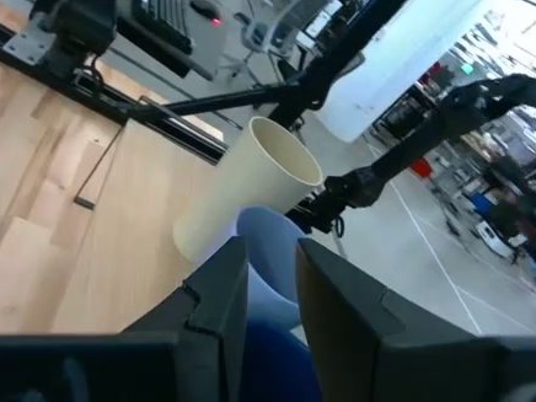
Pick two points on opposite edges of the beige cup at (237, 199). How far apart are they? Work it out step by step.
Real span ≈ 15.6 cm
Edge pixels: (183, 254), (297, 140)
Apparent span = sqrt((297 - 183)^2 + (254 - 140)^2) = 161 px
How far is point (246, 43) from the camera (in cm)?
411.5
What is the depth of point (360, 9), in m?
0.642
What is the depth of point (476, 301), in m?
3.994
